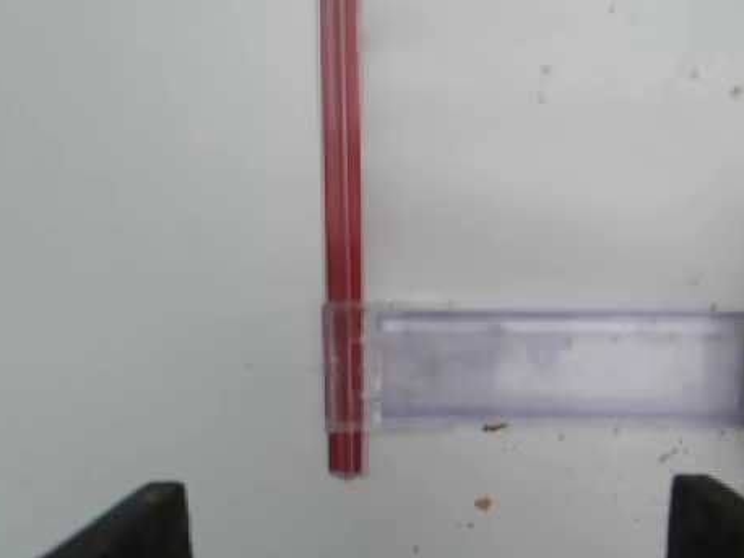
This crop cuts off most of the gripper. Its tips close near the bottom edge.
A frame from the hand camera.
(1) I need the offset from my fingertips to the red strip @ [341, 72] along my own left/right, up/down and forward/back axes. (Unit: centimetres)
Solution: The fingertips will meet the red strip @ [341, 72] after a gripper-frame move of 2.2cm left, 6.2cm up and 12.7cm forward.
